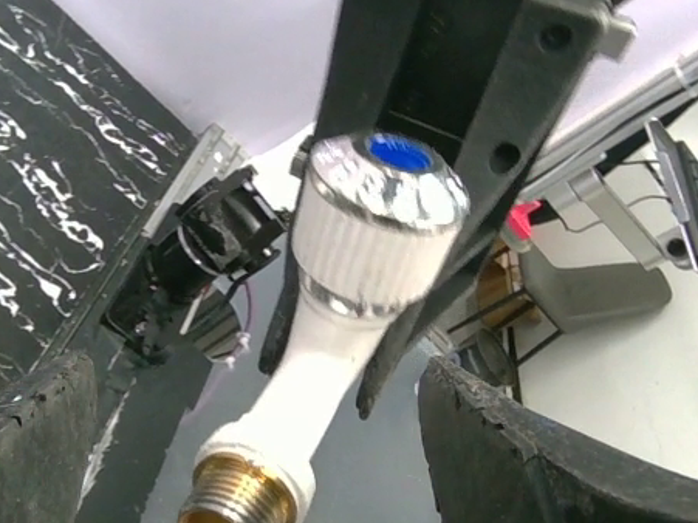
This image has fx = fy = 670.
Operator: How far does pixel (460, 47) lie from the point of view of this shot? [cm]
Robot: 20.0 cm.
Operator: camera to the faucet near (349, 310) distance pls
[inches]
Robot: 6.3 in.
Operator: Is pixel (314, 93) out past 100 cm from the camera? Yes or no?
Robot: No.
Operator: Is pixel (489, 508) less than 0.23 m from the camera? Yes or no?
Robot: Yes.
